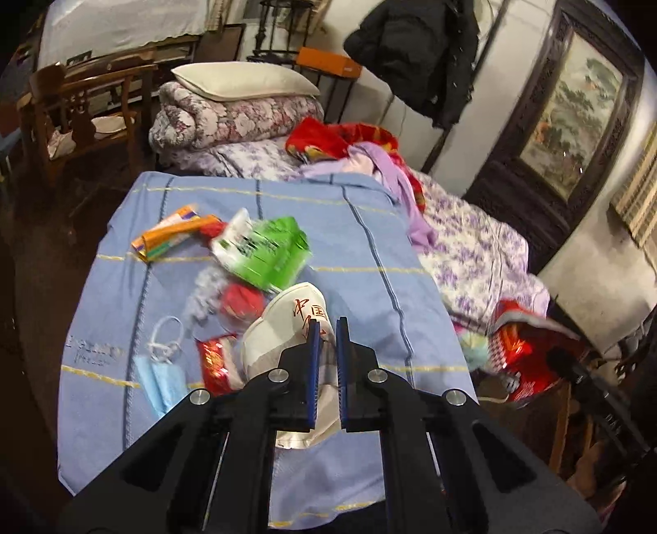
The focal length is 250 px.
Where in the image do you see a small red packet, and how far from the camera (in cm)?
(214, 362), 19.2 cm

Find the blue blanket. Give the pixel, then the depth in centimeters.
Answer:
[361,247], 37.7 centimeters

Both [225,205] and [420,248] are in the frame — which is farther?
[420,248]

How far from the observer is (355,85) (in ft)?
4.406

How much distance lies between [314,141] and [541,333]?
1.028 m

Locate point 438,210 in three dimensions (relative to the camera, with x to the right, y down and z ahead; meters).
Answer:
(0.436, -0.210, 0.930)

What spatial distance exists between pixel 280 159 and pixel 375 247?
2.294 feet

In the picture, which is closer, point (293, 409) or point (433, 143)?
point (293, 409)

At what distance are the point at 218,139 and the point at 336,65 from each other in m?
0.798

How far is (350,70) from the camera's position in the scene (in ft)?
3.625

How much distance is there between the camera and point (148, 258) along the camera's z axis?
0.245 metres

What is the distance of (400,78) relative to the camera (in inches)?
26.17

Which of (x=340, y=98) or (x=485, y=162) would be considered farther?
(x=340, y=98)

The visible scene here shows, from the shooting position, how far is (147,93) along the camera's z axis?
0.955 m

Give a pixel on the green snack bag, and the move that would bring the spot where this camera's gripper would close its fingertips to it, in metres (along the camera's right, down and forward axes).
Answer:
(263,257), offset (-0.064, -0.040, 0.110)

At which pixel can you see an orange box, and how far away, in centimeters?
[173,238], 26.5 centimeters

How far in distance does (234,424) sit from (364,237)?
35.8cm

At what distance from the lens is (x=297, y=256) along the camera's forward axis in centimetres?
28.6

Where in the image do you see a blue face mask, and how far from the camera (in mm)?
(160, 378), 155 mm

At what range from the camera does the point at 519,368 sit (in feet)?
0.471

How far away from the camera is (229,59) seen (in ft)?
5.662

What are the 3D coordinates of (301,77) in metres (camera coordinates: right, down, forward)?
(-0.143, -0.967, 1.056)
